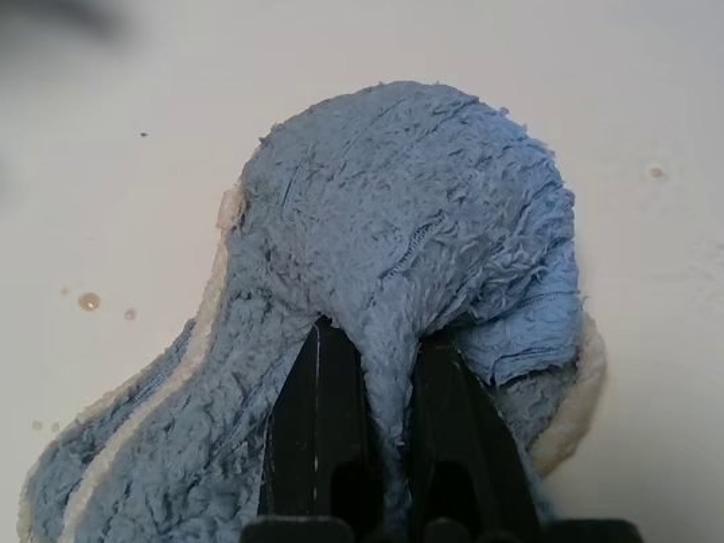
depth check: pixel x=152, y=100 beyond the rag at x=407, y=264? Write 1 for yes and 0 for no.
Answer: 1
distance camera pixel x=287, y=223
Report lengths in millimetres. Roughly is fine. Number only.
Answer: 110
Depth to pixel x=407, y=167, please. Report lengths in millimetres. Roughly is fine. Number only.
Answer: 107
Tell me if pixel x=429, y=278 is beyond 43 mm from the camera. Write 1 for yes and 0 for no.
Answer: 1
Is pixel x=501, y=385 more than 200 mm from where the picture was taken? Write 1 for yes and 0 for no.
Answer: 0
how far away is pixel x=287, y=223 from the rag at x=407, y=264
Report lengths in millimetres. Roughly is fine. Number only.
Answer: 28
Tell me how far it is between pixel x=407, y=167 and pixel x=501, y=385. Report lengths in millimetres. Roughly is fine. Number only.
Answer: 52
What's the distance to pixel x=288, y=183 from the camera position (millimetres)? Roughly is fine. Number only.
Answer: 113
